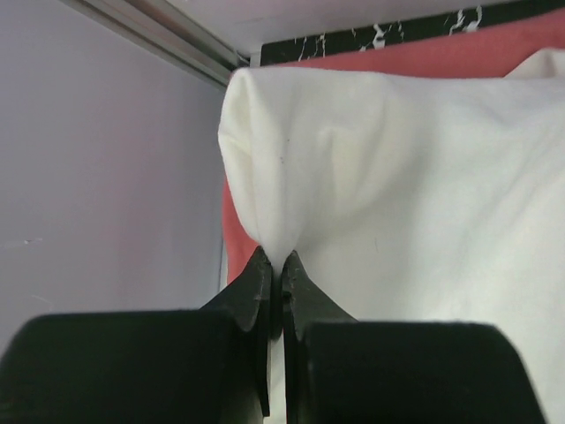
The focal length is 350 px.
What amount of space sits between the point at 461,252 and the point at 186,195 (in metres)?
0.244

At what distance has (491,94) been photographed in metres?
0.190

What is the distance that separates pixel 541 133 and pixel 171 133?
27.5 cm

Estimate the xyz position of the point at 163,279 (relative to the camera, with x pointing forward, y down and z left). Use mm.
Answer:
(319, 60, 112)

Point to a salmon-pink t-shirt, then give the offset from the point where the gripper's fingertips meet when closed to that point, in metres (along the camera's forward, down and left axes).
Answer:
[424,55], offset (0.086, -0.129, -0.099)

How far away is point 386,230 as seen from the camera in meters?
0.202

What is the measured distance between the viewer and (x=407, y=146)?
0.192 meters

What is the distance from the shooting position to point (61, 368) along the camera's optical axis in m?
0.030

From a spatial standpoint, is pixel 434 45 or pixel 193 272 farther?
pixel 193 272

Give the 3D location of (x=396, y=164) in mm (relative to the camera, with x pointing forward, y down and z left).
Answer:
(193, -28, -64)

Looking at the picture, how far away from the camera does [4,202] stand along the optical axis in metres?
0.204

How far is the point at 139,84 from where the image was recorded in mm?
279

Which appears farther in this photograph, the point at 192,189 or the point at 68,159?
the point at 192,189

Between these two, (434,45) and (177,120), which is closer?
(434,45)

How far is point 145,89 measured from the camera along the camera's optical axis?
28.3 centimetres

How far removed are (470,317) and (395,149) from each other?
106 millimetres

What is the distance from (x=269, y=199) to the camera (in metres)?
0.134

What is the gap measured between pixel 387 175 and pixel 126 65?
0.712 feet
